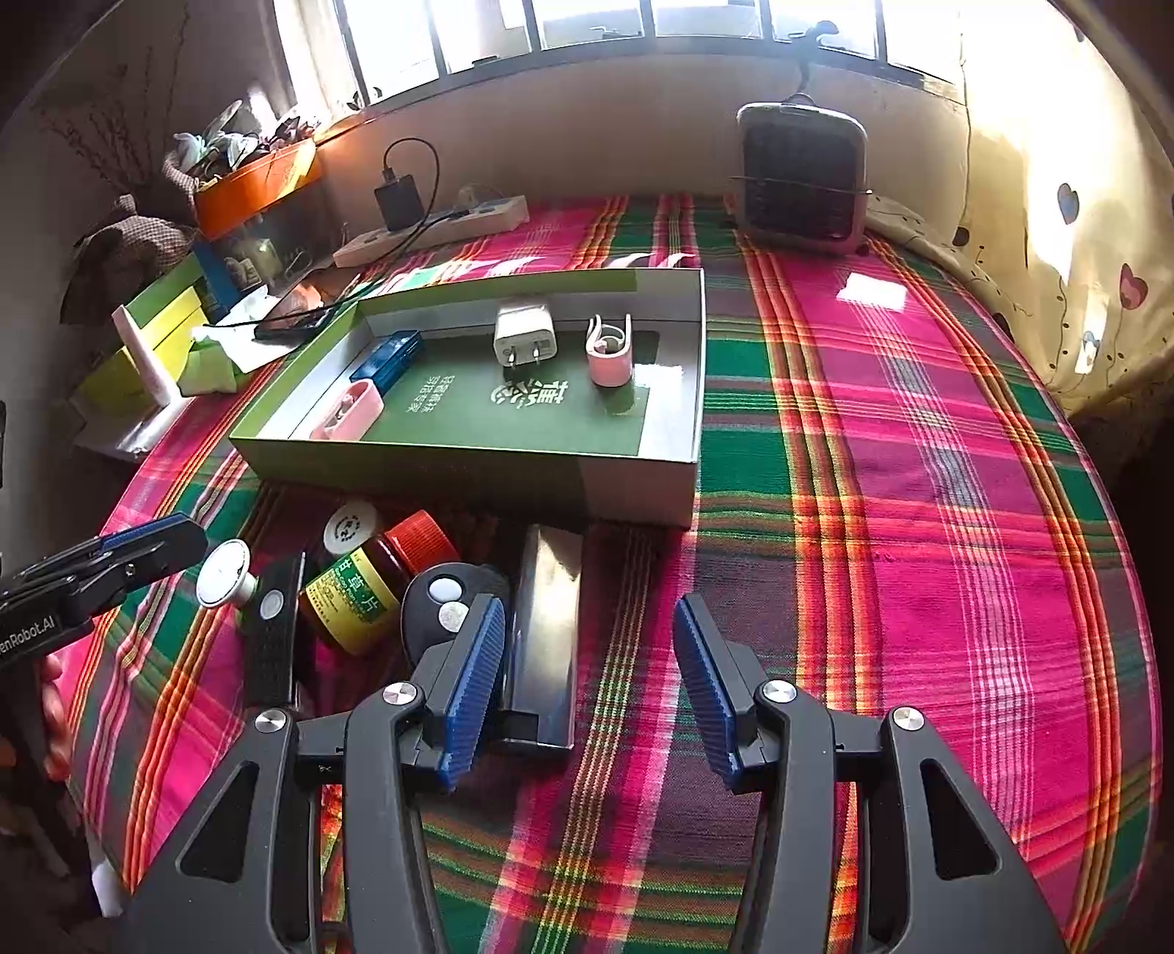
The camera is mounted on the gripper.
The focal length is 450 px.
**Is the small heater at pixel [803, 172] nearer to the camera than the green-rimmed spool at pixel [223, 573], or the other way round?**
The green-rimmed spool.

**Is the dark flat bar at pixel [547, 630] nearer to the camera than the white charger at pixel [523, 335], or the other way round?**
The dark flat bar.

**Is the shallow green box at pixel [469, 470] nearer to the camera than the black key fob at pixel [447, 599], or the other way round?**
The black key fob.

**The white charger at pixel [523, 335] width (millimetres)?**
33 millimetres.

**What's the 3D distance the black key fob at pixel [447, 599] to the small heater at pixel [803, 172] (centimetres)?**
38.4 centimetres.

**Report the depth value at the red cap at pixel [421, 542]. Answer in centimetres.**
14.3 centimetres.

